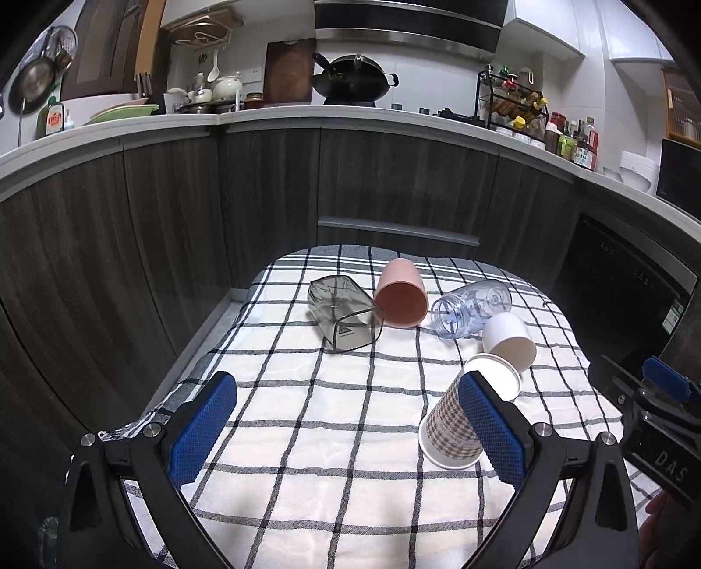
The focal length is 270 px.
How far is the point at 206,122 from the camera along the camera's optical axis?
65.3 cm

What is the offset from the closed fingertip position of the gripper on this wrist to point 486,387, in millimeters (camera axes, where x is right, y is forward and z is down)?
(54, -41, 0)

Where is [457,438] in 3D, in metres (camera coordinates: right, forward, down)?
(0.089, 0.185, 0.114)

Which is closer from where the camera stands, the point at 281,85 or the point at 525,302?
the point at 525,302

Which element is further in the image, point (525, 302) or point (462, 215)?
point (462, 215)

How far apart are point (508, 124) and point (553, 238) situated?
2.030ft

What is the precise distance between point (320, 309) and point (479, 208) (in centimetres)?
77.7

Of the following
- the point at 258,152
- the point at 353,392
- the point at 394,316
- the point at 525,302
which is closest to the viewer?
the point at 353,392

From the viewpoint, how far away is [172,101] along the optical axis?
0.893 metres

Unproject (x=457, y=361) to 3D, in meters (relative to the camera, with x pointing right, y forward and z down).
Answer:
(0.143, 0.322, 0.082)

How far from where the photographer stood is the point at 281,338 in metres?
0.336

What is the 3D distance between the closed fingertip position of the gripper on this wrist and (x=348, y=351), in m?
0.198

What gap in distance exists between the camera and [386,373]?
300mm

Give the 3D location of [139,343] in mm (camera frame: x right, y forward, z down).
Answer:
(-566, 569, 125)

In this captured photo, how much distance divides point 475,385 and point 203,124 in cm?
96.1

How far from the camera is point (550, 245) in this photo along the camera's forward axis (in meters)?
0.844

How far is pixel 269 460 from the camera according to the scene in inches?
7.85

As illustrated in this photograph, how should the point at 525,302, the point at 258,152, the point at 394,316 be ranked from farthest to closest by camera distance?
the point at 258,152
the point at 525,302
the point at 394,316

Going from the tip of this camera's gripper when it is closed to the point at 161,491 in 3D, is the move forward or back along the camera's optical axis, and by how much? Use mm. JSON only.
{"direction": "back", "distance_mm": 91}

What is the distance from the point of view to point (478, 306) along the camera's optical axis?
33.5cm

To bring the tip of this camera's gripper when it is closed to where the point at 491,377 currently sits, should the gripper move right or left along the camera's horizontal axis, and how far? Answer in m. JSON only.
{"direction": "right", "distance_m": 0.113}

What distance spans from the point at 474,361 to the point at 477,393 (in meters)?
0.120

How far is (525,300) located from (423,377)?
32.4 cm

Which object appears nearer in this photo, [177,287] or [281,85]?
[177,287]

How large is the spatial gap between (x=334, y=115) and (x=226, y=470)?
88.1 centimetres

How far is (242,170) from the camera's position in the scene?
2.750 feet

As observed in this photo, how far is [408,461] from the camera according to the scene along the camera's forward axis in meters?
0.208
